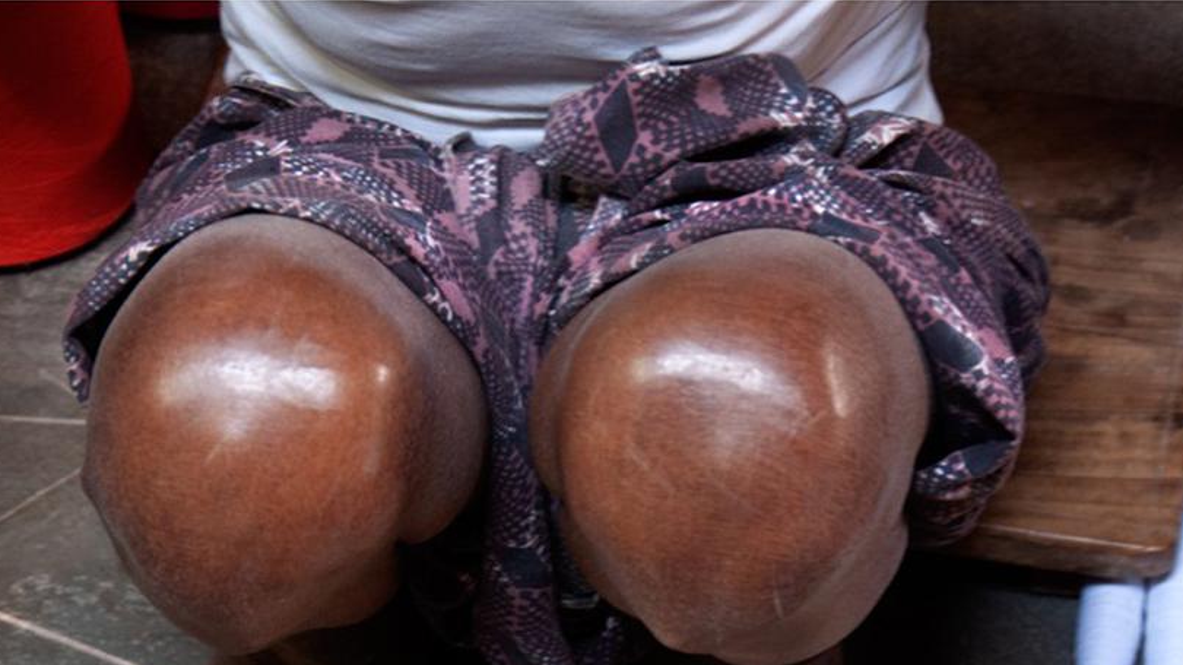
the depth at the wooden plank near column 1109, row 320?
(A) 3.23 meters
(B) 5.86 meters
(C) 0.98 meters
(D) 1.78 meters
(D) 1.78 meters
